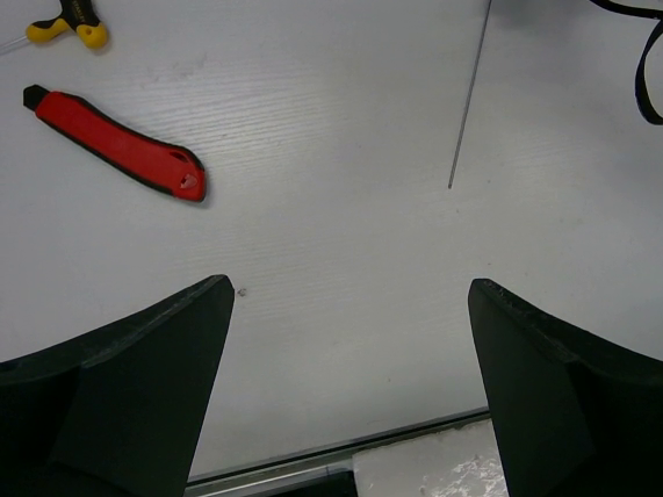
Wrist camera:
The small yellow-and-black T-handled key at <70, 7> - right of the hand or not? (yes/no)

No.

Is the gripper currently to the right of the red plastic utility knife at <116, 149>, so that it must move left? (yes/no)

Yes.

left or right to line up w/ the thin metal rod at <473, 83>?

right

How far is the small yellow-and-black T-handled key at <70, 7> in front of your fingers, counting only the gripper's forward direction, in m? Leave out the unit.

0.274

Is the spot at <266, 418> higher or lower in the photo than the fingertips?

Lower.

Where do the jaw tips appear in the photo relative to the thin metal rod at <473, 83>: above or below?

Below.

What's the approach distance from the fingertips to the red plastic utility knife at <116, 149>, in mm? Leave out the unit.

185

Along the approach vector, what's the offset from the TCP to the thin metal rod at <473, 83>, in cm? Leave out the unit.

28.0

